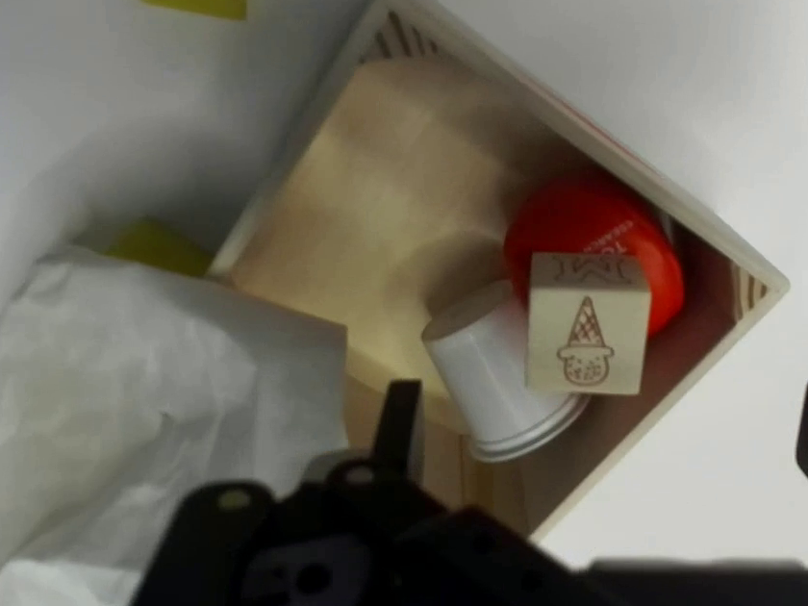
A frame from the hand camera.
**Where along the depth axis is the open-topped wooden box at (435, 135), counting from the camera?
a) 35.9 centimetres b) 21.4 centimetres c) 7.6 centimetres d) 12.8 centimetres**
b)

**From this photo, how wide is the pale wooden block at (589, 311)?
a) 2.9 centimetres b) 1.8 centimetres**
a)

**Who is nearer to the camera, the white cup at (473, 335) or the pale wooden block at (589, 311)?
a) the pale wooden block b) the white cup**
a)

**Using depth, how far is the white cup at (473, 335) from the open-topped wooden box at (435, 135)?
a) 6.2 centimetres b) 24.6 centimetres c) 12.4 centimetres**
a)

